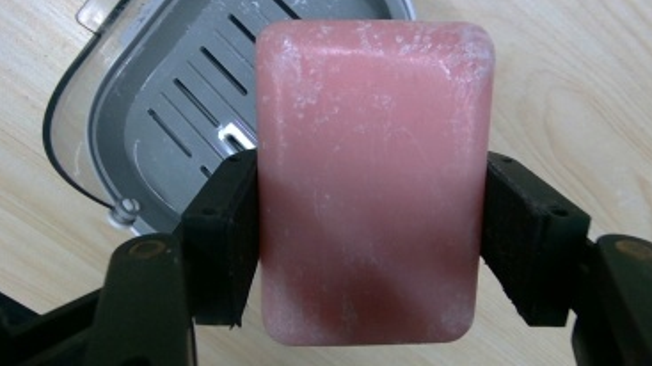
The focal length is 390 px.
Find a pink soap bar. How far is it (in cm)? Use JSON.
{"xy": [373, 86], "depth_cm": 7.8}
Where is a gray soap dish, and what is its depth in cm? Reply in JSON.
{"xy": [150, 116], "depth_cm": 14.9}
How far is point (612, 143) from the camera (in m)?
0.19
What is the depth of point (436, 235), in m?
0.08
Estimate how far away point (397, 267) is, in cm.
8.4
